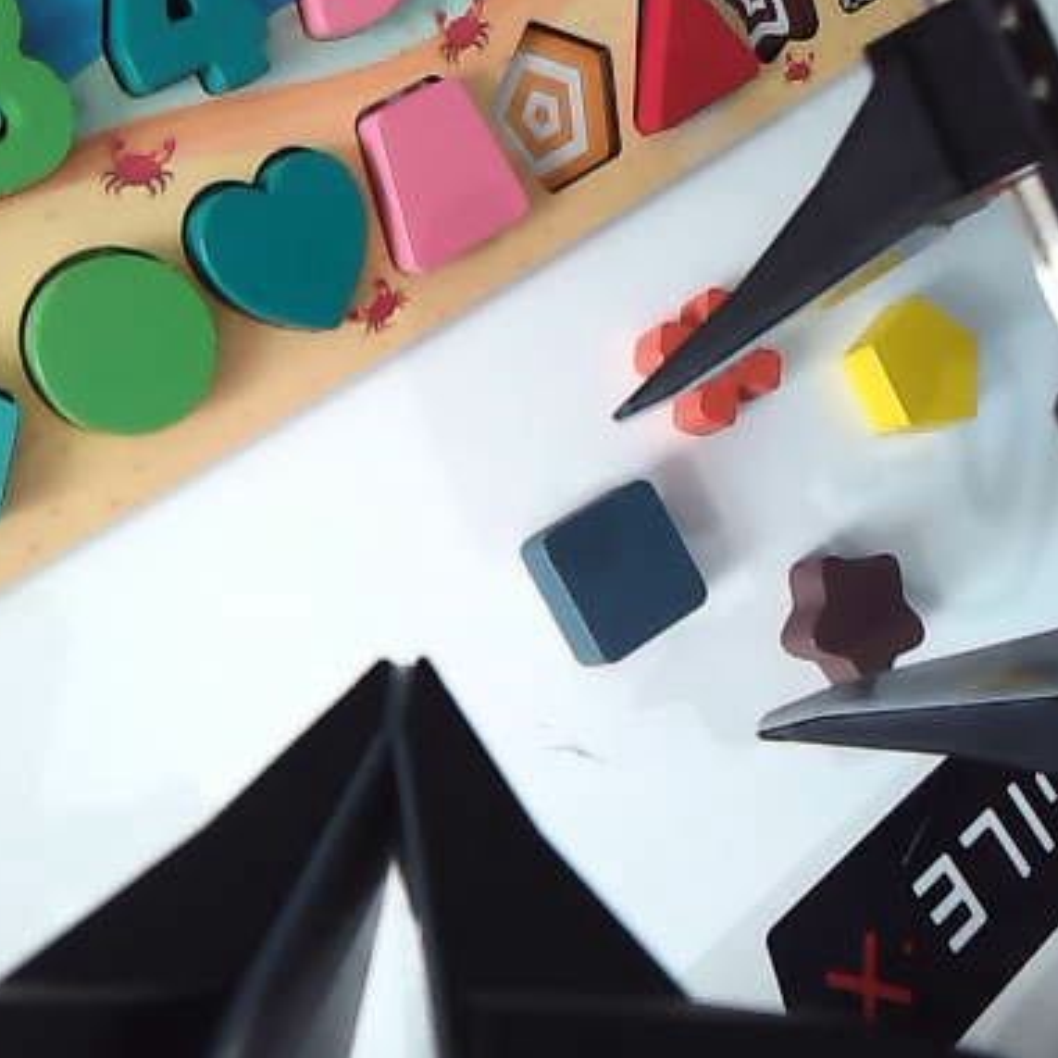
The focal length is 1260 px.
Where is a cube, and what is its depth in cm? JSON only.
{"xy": [615, 573], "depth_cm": 27.6}
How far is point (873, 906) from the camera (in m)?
0.35
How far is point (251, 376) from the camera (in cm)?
25.3
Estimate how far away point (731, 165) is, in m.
0.32
